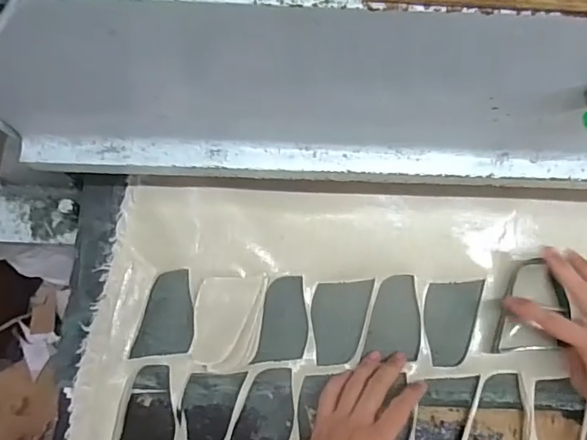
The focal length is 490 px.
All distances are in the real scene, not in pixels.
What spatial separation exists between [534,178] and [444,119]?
0.629 ft

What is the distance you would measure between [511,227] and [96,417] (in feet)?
1.563

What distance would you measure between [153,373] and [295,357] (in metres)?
0.147

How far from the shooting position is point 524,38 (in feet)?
1.801

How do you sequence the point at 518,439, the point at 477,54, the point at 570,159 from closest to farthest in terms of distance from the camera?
the point at 570,159
the point at 518,439
the point at 477,54

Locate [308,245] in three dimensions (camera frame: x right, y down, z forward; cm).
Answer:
(1.7, 2.8, 53.4)

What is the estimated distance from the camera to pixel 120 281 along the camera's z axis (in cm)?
53.0

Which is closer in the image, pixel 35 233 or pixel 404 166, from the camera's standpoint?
pixel 404 166

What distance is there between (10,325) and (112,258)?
1.232m

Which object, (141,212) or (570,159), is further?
(141,212)

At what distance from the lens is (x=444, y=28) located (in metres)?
0.559

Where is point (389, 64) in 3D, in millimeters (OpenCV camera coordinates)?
(117, -189, 591)

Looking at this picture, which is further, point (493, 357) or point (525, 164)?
point (493, 357)

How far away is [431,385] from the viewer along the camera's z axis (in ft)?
1.641

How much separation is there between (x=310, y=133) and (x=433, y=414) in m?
0.367

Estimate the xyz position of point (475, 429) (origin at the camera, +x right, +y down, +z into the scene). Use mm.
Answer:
(185, 212, 489)

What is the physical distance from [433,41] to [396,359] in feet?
1.203

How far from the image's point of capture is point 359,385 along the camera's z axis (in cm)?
47.5

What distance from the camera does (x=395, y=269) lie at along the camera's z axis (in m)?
0.521

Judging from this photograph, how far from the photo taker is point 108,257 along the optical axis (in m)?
0.544

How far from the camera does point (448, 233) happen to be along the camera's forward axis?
1.728ft

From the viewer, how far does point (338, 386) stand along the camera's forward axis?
48.7 cm

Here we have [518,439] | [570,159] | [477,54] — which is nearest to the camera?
[570,159]
